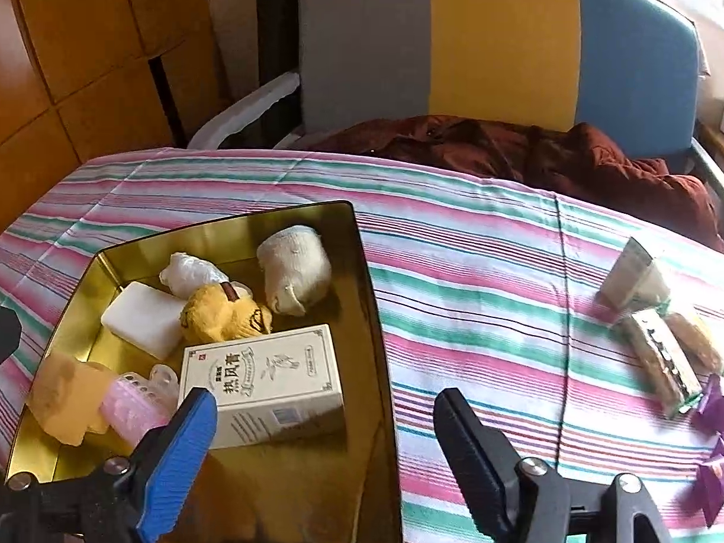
**Is the left half of the image free of the yellow plush? Answer in JSON.**
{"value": "no"}

**Reading the image from its right edge, does the cream sock roll come later than the pink hair roller? Answer in JSON.**
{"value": "no"}

**Suppose a toss meant for the cream sock roll hit the pink hair roller instead. Did it go wide to the left or right of the target, as seen by the camera? Answer in JSON.**
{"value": "left"}

**With two side-by-side cameras at this spot, which would have the bigger pixel offset between views: the white soap bar or the orange sponge? Answer in JSON.**
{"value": "the orange sponge"}

**With the camera turning leftward, would whatever is at the centre of the current view leave the shot later or earlier than the yellow plush? Answer in JSON.**
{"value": "earlier"}

**Should the photographer's focus distance for the orange sponge be set farther or nearer compared with that for the white soap bar? Answer in JSON.**
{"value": "nearer"}

